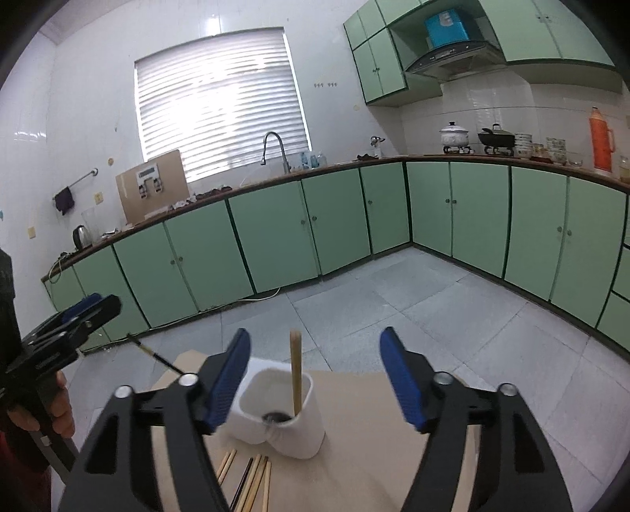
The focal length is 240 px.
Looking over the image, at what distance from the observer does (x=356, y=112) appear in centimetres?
197.3

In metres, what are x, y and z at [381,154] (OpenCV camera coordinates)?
(0.650, -1.107, 2.119)

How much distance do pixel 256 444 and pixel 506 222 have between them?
1.487 meters

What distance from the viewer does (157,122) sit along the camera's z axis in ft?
4.647

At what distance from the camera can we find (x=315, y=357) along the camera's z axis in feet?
3.558

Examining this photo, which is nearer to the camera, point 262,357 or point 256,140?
point 262,357

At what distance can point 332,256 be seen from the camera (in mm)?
1735

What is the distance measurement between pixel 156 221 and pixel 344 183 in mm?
1275

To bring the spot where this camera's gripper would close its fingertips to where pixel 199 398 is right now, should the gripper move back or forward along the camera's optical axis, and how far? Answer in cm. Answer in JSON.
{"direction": "back", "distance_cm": 6.0}

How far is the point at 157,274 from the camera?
53.63 inches

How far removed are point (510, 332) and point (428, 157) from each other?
125.1 centimetres

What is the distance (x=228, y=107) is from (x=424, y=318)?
2.104 metres

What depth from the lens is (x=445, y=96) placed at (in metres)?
1.498

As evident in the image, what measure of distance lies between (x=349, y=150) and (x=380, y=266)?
115.3 centimetres

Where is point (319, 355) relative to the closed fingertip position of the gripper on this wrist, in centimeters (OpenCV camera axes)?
(1.9, 37.6, 96.8)

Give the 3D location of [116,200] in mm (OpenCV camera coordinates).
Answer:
(-1667, -569, 1467)

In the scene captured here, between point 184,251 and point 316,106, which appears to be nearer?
point 184,251

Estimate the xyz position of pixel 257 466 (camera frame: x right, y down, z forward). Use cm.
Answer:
(-7.6, 26.3, 23.5)

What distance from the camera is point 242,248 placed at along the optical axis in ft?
4.976

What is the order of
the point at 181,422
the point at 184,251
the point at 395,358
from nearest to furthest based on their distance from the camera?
the point at 181,422 < the point at 395,358 < the point at 184,251

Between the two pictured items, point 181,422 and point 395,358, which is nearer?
point 181,422

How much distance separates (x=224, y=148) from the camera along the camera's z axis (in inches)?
67.66

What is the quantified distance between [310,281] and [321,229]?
408 millimetres

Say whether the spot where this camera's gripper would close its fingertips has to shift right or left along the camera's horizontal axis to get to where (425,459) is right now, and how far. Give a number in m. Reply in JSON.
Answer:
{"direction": "right", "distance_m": 0.029}

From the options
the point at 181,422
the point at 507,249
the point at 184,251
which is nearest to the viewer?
the point at 181,422

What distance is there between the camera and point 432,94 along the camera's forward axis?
1.546m

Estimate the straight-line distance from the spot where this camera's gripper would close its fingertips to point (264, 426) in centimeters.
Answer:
13.7
